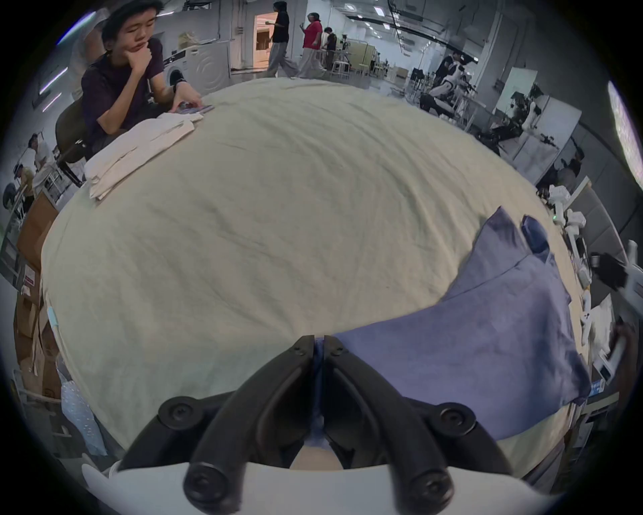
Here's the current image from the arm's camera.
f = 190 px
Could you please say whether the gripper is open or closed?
The gripper is closed.

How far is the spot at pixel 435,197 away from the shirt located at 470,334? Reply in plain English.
The estimated distance from the shirt located at 470,334 to the spot at pixel 435,197 is 186 millimetres.

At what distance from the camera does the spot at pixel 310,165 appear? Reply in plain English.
The image puts the spot at pixel 310,165 at a depth of 226 millimetres.

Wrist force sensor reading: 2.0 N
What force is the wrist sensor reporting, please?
2.0 N

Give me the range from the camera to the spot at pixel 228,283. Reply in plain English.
The range from the camera to the spot at pixel 228,283 is 141 millimetres.

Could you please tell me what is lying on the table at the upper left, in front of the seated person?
A folded white cloth

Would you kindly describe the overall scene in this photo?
A robot gripper is over a large table with a pale cover, and pieces of fabric lie on it. A person sits at the far left side with a hand to their chin. Behind them is a large, brightly lit indoor workspace with other people and equipment.

